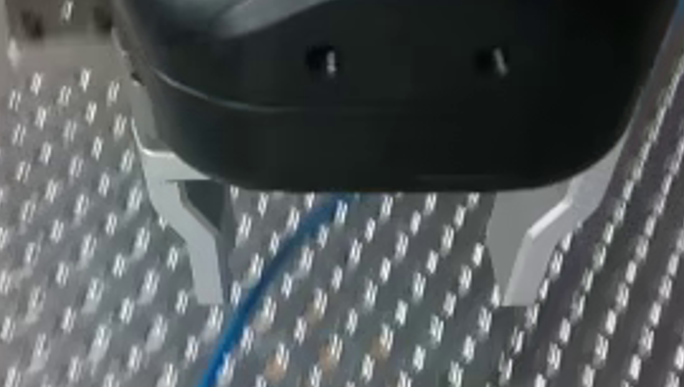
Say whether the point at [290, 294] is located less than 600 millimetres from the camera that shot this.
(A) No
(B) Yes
B
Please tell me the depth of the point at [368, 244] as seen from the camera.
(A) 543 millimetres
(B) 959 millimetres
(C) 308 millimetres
C
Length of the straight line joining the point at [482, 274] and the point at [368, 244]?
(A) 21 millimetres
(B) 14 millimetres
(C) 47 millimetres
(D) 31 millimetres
C
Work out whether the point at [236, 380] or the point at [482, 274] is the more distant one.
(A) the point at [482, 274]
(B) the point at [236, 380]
A
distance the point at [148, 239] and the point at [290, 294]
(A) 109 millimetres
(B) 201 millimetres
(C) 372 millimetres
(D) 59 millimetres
D
